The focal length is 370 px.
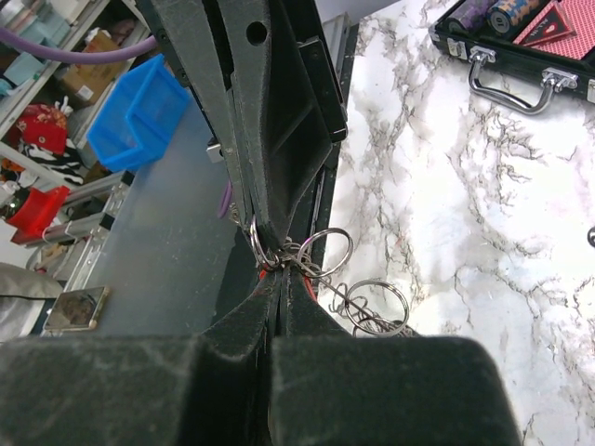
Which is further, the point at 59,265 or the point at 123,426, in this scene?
the point at 59,265

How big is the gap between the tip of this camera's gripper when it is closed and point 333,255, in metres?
0.281

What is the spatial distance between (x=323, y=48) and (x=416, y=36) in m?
0.462

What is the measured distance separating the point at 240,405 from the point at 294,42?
0.149 meters

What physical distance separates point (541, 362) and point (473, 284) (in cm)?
7.8

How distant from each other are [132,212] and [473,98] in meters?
0.657

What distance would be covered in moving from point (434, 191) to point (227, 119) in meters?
0.310

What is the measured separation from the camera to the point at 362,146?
491 millimetres

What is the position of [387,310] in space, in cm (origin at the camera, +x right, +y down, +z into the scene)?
(8.5, 8.4, 35.7)

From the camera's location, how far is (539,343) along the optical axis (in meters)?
0.278

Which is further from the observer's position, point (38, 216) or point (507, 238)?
point (38, 216)

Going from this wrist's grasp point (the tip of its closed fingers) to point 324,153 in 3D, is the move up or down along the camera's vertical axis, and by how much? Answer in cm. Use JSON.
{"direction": "up", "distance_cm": 5.4}

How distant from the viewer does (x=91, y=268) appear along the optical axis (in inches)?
28.85

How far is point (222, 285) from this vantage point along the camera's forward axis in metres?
0.499

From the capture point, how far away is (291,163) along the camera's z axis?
158mm

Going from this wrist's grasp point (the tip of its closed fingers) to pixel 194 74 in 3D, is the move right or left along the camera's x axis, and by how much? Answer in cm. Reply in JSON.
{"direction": "left", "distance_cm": 3.5}

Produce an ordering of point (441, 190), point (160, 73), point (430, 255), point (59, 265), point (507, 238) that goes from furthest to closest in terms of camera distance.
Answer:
point (59, 265)
point (160, 73)
point (441, 190)
point (430, 255)
point (507, 238)

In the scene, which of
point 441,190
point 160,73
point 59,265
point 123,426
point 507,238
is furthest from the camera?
point 59,265

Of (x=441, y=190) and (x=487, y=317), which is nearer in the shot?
(x=487, y=317)

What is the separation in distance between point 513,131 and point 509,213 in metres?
0.100

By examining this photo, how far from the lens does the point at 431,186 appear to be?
0.401 m

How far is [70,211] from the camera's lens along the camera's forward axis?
92.4cm

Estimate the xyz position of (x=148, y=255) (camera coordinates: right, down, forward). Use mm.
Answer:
(-268, 53, 642)

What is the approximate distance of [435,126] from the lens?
0.440 metres

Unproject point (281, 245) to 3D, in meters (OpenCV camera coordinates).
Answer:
(-0.007, 0.008, 0.134)

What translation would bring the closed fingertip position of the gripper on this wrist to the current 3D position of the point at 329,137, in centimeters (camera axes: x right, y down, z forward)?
(2.1, -6.4, 3.4)

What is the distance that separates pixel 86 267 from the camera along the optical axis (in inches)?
29.44
